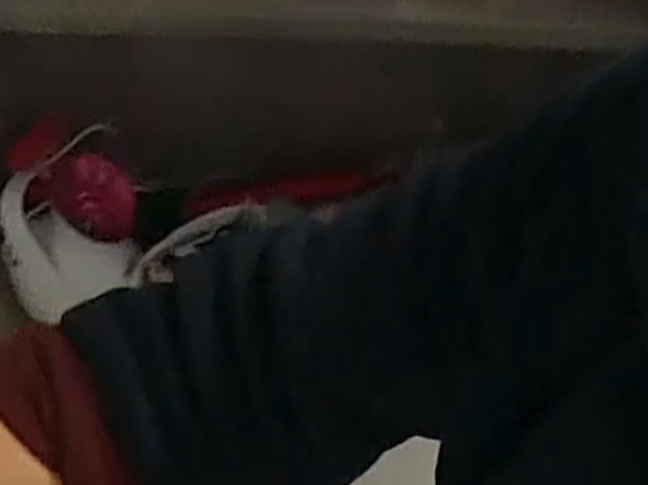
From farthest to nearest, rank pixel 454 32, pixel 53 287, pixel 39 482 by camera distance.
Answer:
pixel 53 287 > pixel 454 32 > pixel 39 482

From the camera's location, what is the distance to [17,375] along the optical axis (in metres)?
0.33

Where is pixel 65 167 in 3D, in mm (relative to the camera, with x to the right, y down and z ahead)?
(-230, -67, 754)

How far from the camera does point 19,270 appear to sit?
782mm

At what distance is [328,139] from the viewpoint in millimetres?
851

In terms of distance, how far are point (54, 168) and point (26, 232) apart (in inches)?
2.43

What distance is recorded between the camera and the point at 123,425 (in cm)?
33.6

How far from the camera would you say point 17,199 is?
750mm

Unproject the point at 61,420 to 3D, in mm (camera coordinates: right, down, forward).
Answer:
(-102, 69, 328)

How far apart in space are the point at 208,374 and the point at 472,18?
25.1 cm

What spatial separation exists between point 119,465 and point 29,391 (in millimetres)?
46

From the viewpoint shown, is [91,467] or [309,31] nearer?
[91,467]

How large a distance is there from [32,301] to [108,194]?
13.7 centimetres

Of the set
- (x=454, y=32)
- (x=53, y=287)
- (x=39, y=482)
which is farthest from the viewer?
(x=53, y=287)

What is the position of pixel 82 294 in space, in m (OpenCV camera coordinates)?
(-0.222, 0.047, 0.776)

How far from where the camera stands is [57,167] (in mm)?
759

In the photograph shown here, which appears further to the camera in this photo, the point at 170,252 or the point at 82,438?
the point at 170,252

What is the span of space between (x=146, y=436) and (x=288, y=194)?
0.51 meters

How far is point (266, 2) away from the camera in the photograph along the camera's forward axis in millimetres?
516

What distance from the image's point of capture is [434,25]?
46.4 cm

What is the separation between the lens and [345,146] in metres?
0.86

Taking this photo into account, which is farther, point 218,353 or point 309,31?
point 309,31
